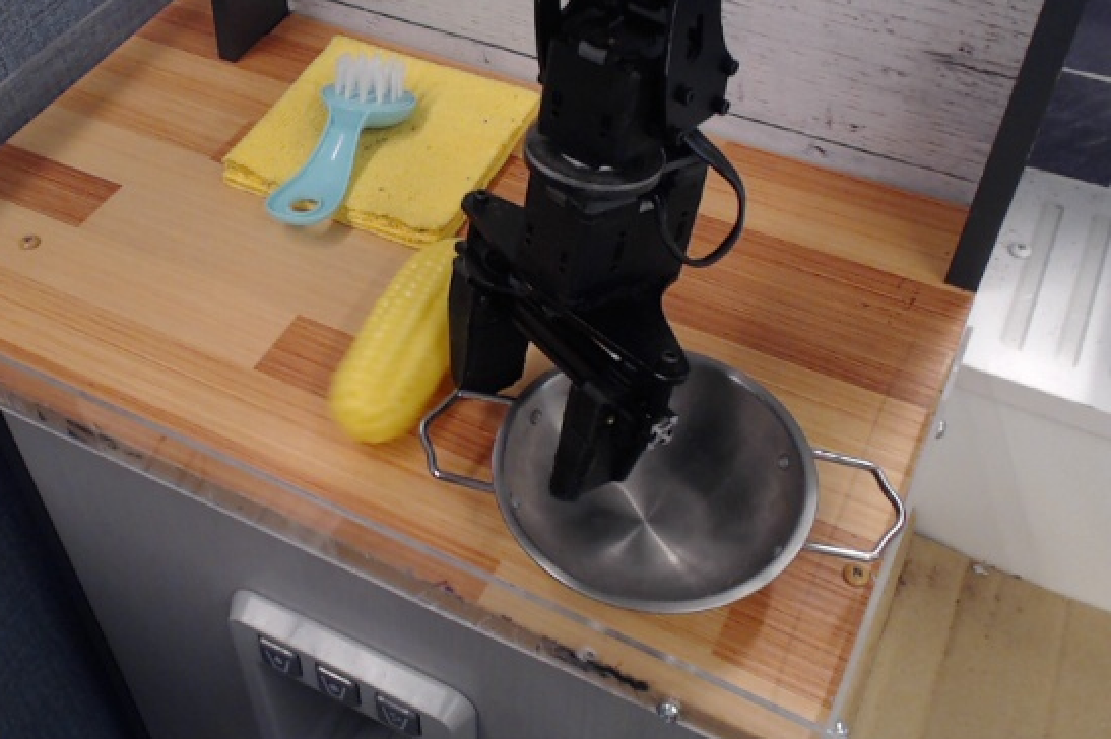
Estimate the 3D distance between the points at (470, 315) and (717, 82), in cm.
11.1
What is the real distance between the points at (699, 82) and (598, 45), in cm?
3.2
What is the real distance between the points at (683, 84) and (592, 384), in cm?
8.9
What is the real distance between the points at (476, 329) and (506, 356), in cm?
2.2
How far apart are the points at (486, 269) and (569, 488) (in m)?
0.074
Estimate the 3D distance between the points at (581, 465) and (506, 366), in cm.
6.6
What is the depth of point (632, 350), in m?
0.343
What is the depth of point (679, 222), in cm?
36.4
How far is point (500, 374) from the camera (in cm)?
42.4
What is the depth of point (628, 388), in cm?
35.1
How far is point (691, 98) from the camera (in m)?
0.330
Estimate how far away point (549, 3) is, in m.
0.331
